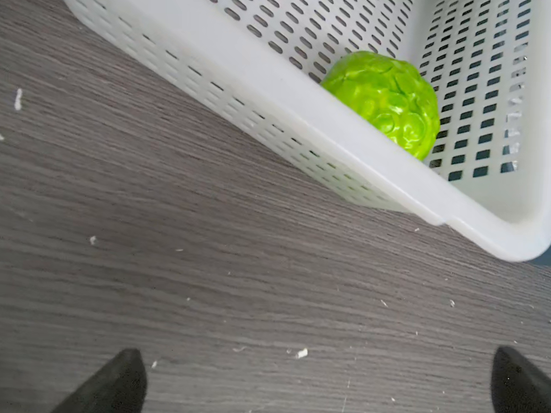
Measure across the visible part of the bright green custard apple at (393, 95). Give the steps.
Actual span ≈ 6.1 cm
Opposite edges: (343, 57), (438, 130)
Apparent span = √((438 − 343)² + (130 − 57)²) = 120 px
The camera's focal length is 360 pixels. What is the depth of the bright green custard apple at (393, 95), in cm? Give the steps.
Depth = focal length × actual span ÷ apparent span = 360 × 6.1 ÷ 120 = 18.3 cm
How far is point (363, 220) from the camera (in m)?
0.233
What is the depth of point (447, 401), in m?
0.224
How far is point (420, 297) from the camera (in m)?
0.237
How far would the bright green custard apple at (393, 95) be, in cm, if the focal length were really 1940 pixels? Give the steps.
Depth = focal length × actual span ÷ apparent span = 1940 × 6.1 ÷ 120 = 98.6 cm
